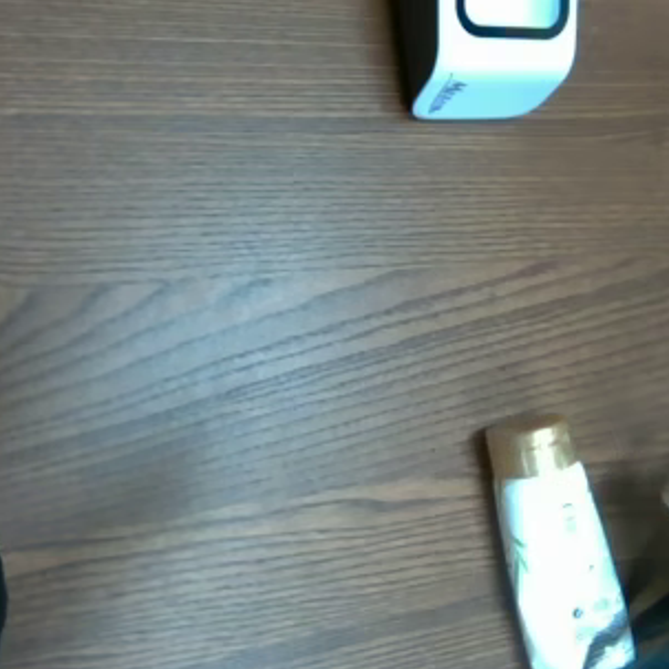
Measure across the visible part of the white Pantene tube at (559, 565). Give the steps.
Physical size ≈ 5.5 cm
Endpoints: (512, 576), (609, 554)
Size in the image = √((609 - 512)² + (576 - 554)²) = 99 px
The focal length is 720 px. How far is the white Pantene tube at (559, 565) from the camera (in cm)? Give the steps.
Depth = focal length × physical size / size in the image = 720 × 5.5 / 99 = 40.0 cm
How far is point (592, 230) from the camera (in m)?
0.472
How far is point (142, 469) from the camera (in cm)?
35.5
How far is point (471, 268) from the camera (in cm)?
43.5
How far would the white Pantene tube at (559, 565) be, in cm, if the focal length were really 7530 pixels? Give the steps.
Depth = focal length × physical size / size in the image = 7530 × 5.5 / 99 = 418.3 cm
